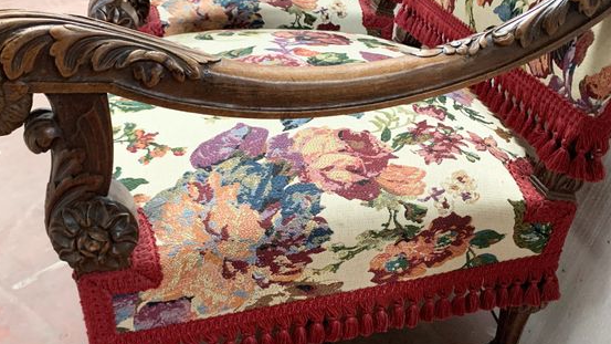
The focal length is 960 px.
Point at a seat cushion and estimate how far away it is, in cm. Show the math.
Pixel: (315, 219)
Endpoints: (80, 282), (567, 202)
Size in pixels = sqrt((567 - 80)**2 + (282 - 202)**2) = 494 px
Physical size ~ 52.2 cm
Depth = focal length * physical size / size in pixels = 960 * 52.2 / 494 = 101.4 cm
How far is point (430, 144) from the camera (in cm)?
105.4
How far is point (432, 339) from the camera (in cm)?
147.1
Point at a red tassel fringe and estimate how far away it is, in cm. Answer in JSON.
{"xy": [316, 331], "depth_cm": 104.8}
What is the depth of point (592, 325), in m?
1.232
